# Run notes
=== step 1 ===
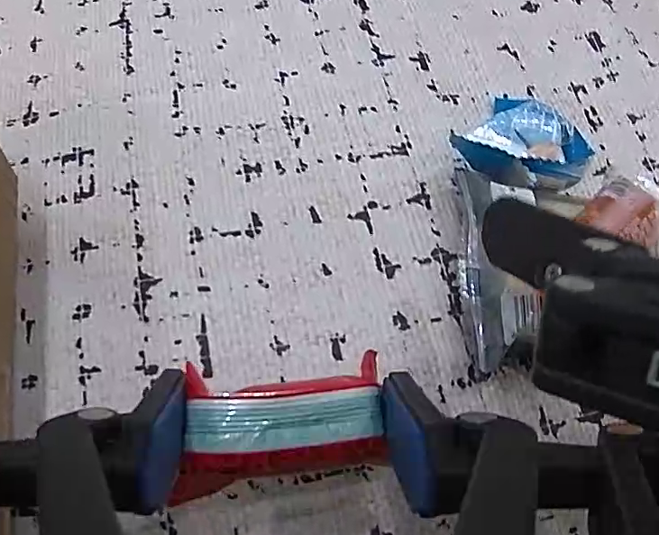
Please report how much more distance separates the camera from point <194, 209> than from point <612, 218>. Approximately 3.8 centimeters.
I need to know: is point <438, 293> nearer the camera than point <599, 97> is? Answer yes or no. Yes.
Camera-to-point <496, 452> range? Approximately 9.1 centimeters.
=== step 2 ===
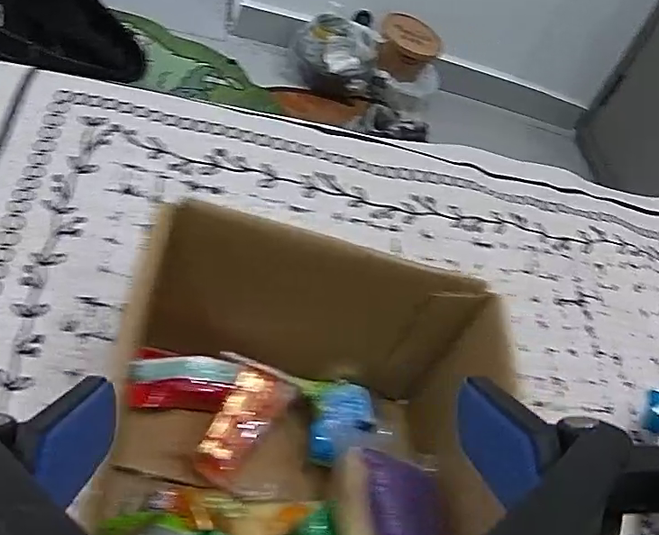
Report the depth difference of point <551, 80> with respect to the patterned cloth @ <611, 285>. Approximately 109.0 centimeters.
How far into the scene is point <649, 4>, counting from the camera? Approximately 140.2 centimeters.
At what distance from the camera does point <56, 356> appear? Approximately 30.8 centimeters.
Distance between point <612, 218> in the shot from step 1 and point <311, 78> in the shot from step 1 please Approximately 13.0 centimeters.
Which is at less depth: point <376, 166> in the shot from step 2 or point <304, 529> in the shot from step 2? Point <304, 529> in the shot from step 2.
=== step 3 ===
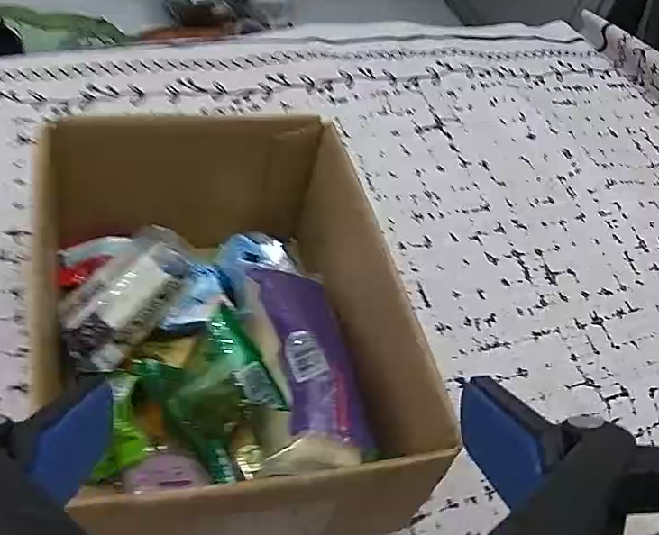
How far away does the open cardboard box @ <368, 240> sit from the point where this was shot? Approximately 32.1 centimeters.
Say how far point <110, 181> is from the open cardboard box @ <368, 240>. Approximately 14.5 centimeters.
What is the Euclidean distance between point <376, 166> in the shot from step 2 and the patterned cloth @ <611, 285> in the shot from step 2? Approximately 20.4 centimeters.
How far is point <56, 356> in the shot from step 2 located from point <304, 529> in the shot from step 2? Approximately 15.2 centimeters.
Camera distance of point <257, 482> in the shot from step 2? Approximately 29.9 centimeters.
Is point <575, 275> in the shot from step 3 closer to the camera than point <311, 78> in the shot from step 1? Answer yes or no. No.
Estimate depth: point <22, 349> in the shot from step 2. Approximately 30.3 centimeters.
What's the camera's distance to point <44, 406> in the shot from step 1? Approximately 19.5 centimeters.
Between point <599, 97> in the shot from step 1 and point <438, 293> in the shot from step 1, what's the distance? Approximately 12.0 centimeters.
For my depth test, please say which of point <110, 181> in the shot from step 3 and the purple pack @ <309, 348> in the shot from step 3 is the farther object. Point <110, 181> in the shot from step 3.
